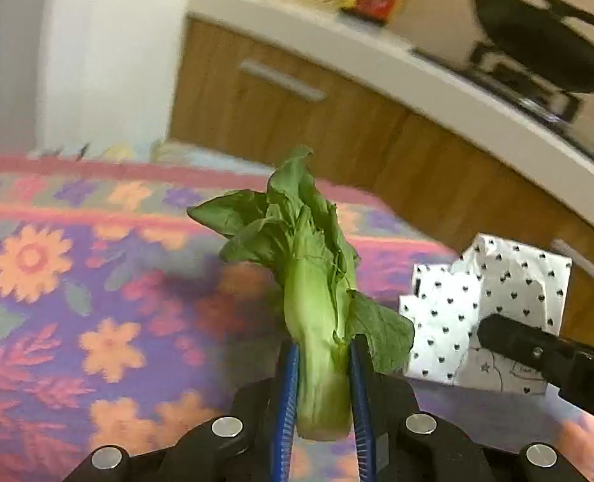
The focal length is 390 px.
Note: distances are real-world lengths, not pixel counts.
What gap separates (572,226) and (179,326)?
414mm

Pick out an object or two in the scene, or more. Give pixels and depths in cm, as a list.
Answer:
- black wok (542, 48): 46.8 cm
- green leafy vegetable (310, 291): 13.0 cm
- floral tablecloth (8, 341): 14.2 cm

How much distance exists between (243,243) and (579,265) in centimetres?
41.2

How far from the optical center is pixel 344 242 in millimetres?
141

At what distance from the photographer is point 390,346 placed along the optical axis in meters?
0.124

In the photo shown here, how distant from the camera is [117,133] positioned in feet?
1.919

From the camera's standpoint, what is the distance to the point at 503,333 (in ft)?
0.556

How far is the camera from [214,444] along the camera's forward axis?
6.9 cm

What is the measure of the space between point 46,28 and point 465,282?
0.536 meters

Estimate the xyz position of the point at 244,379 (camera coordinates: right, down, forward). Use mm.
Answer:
(-24, 62, 169)

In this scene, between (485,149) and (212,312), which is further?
(485,149)

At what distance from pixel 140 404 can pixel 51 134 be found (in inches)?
19.29

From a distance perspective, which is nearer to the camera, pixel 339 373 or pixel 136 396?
pixel 339 373

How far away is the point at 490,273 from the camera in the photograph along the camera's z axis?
0.189m

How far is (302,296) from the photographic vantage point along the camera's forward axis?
129mm

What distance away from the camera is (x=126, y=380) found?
151 millimetres

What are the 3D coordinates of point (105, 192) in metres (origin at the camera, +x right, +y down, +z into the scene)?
(-0.129, -0.033, 0.240)
